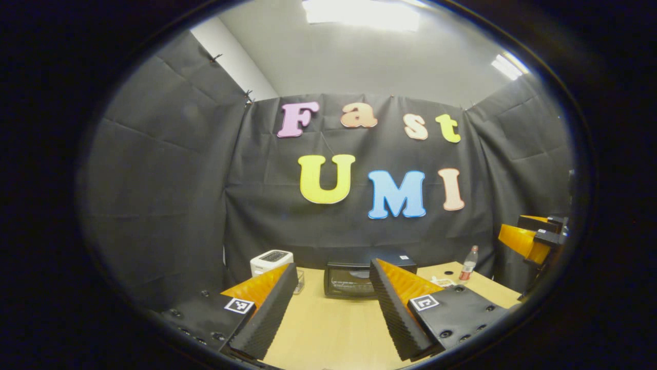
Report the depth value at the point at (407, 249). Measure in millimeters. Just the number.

829

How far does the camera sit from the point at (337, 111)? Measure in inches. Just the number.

43.2

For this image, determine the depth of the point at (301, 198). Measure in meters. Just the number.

0.968

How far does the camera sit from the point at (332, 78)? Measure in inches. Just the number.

77.6

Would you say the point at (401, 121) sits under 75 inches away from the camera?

Yes.

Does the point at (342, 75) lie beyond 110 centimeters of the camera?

Yes.

